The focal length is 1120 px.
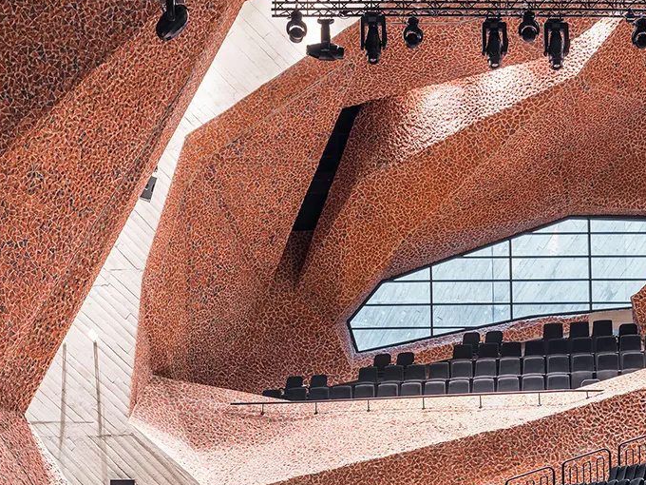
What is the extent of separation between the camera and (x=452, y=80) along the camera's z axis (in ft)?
60.7

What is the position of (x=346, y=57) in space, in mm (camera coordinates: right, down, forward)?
(328, -2594, 15707)

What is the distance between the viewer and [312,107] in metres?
16.8

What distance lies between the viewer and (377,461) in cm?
1599

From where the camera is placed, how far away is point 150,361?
17.6 metres

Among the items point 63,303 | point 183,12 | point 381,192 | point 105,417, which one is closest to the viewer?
point 183,12

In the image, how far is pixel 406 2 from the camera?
12737mm

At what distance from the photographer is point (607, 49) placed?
17.9 m

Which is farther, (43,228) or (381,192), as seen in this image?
(381,192)

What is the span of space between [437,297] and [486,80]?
16.1 ft

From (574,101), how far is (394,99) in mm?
3202

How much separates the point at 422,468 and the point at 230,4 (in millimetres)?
8076

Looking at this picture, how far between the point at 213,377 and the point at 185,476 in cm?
354

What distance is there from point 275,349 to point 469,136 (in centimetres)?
514

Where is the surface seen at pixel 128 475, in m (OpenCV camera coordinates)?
(-2.73, 3.26, 15.76)

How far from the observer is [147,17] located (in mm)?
9170

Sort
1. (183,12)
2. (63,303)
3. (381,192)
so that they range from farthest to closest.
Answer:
1. (381,192)
2. (63,303)
3. (183,12)

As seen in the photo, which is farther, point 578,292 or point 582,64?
point 578,292

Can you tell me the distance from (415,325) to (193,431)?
6.10 meters

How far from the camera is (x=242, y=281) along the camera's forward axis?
18.9 meters

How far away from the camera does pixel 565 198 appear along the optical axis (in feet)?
72.0

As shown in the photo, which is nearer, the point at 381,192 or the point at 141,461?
the point at 141,461

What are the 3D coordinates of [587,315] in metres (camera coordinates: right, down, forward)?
(5.17, 1.42, 21.83)
